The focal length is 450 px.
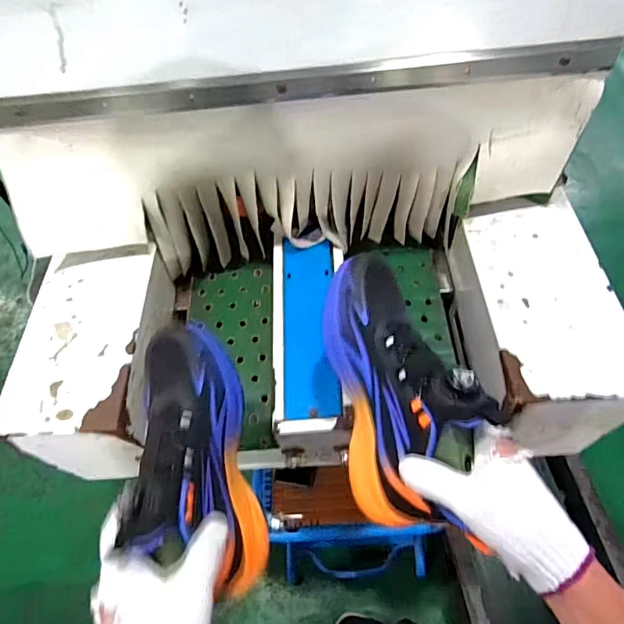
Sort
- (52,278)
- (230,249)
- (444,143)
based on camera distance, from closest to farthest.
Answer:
(444,143) → (52,278) → (230,249)

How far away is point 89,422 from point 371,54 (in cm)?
50.6

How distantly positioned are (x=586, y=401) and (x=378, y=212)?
0.357 m

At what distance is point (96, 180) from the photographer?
1.866 ft

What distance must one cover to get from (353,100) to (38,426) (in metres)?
0.509

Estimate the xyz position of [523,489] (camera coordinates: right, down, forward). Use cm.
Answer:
(16.4, 13.8, 34.7)

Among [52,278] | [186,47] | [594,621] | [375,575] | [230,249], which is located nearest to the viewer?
[594,621]

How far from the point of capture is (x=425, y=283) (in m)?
0.664

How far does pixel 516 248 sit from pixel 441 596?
1.098 meters

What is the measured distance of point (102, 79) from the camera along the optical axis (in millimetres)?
493

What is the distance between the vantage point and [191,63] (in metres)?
0.482

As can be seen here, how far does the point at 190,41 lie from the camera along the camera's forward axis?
47.0 centimetres

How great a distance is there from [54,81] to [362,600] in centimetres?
131.8

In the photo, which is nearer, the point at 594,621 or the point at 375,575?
the point at 594,621

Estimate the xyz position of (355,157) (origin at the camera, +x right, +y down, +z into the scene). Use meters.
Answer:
(0.055, -0.195, 0.566)

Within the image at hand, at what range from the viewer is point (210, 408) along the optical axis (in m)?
0.413

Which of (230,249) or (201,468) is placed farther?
(230,249)

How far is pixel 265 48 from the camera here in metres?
0.476

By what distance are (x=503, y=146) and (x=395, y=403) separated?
356mm

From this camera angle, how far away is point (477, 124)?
0.526 meters

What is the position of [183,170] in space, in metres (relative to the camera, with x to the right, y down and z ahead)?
(-0.163, -0.179, 0.566)

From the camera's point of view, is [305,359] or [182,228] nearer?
[305,359]

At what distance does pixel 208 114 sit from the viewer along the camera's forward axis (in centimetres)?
51.8
